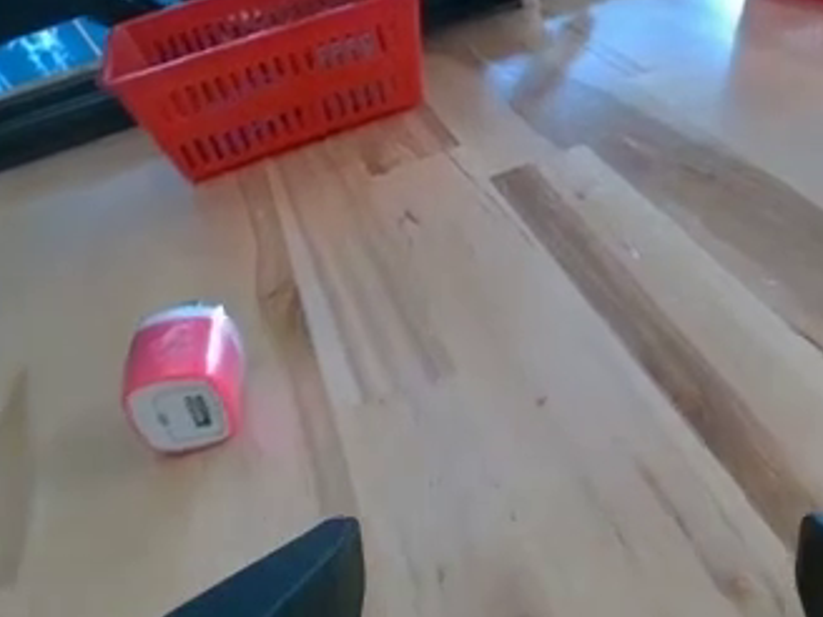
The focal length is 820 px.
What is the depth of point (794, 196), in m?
0.283
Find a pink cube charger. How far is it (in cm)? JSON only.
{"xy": [184, 364], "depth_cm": 23.1}
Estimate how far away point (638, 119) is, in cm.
35.3
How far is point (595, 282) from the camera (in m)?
0.270
